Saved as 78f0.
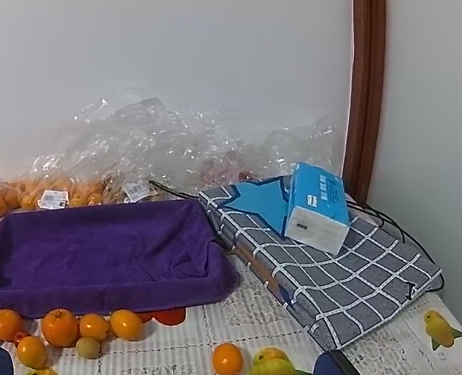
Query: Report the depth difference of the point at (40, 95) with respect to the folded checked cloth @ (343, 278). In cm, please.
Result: 15.7 centimetres
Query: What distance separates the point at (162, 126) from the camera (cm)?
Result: 68.3 centimetres
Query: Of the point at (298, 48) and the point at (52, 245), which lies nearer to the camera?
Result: The point at (52, 245)
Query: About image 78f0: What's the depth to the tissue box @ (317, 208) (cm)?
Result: 49.7 centimetres
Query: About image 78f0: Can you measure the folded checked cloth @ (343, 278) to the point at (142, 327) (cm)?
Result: 27.3 centimetres
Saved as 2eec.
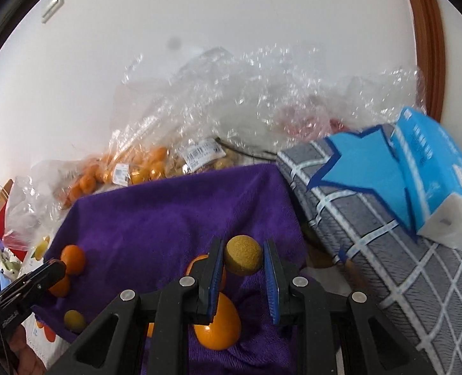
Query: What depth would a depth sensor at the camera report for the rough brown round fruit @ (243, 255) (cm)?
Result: 10.3 centimetres
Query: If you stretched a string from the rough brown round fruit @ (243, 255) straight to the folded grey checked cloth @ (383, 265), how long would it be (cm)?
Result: 8.9 centimetres
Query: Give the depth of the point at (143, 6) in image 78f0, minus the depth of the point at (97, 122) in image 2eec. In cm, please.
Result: 25.1 centimetres
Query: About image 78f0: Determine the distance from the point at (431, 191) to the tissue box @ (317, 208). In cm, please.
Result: 29.4 centimetres
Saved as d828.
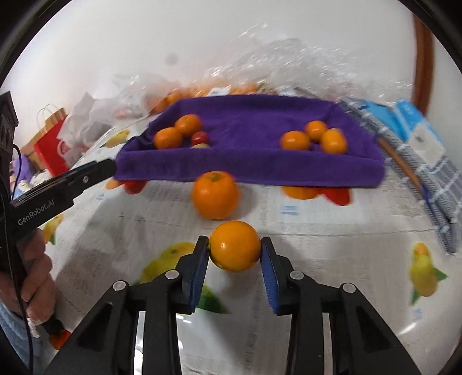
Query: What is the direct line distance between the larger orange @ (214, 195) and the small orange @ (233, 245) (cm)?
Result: 5.2 centimetres
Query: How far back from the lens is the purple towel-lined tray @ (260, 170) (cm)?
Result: 17.6 centimetres
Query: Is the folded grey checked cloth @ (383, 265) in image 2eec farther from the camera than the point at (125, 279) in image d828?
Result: Nope
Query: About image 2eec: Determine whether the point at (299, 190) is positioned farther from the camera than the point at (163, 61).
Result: Nope
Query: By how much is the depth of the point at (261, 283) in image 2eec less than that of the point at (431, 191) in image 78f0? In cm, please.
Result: 48.0 centimetres
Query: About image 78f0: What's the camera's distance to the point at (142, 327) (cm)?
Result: 36.0 centimetres
